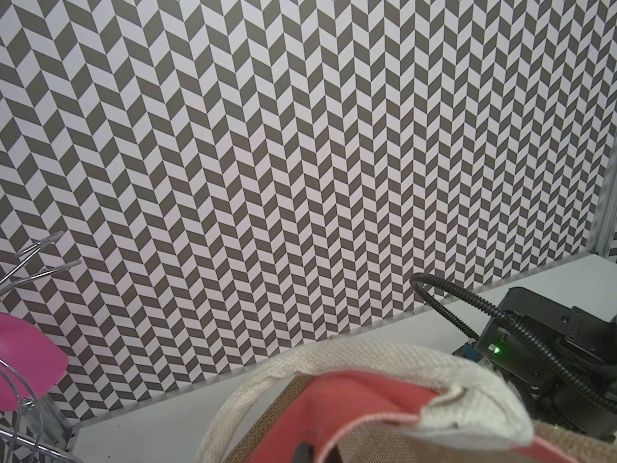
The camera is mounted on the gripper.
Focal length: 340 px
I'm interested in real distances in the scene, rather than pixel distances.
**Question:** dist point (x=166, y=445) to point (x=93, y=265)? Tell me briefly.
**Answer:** Around 27.4 centimeters, point to point.

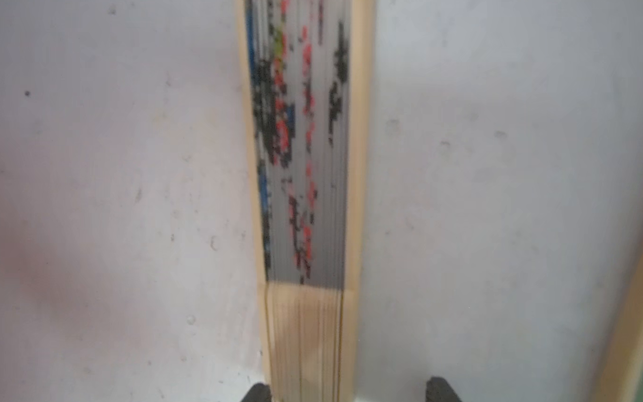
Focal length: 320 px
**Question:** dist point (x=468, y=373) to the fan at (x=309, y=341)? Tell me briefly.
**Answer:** Around 4.7 centimeters, point to point.

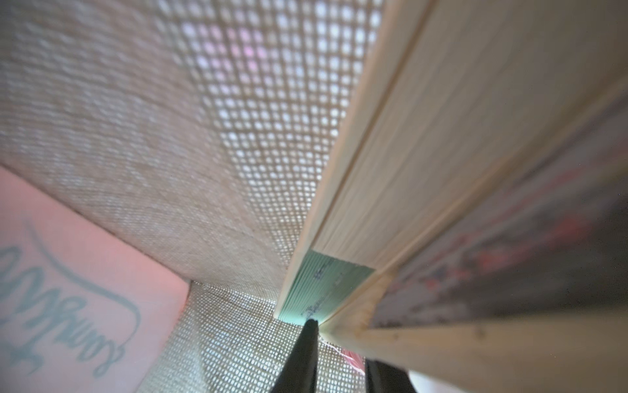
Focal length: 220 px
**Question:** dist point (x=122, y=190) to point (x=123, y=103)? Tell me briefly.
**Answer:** Around 3.6 centimeters, point to point.

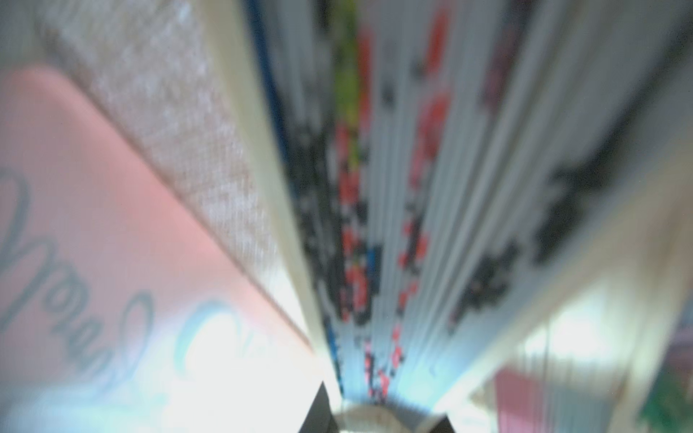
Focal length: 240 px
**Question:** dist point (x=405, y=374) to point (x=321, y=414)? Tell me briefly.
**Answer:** Around 2.4 centimeters, point to point.

